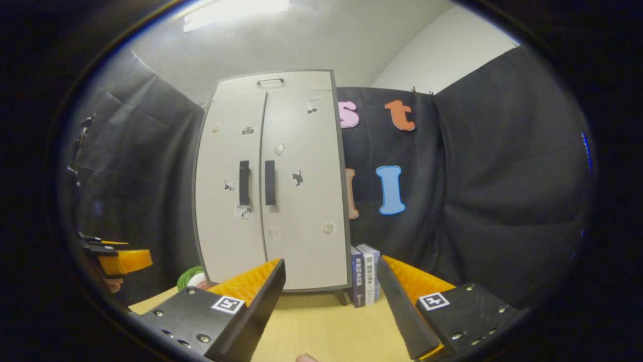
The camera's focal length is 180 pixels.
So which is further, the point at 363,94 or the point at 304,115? point at 363,94
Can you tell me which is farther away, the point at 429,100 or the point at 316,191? point at 429,100
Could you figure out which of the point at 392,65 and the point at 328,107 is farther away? point at 392,65
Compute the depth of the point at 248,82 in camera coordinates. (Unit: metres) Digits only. 0.600
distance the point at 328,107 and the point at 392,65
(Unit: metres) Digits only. 2.129
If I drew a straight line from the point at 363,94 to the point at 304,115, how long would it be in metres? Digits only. 0.761
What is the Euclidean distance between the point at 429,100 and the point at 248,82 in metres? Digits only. 1.273
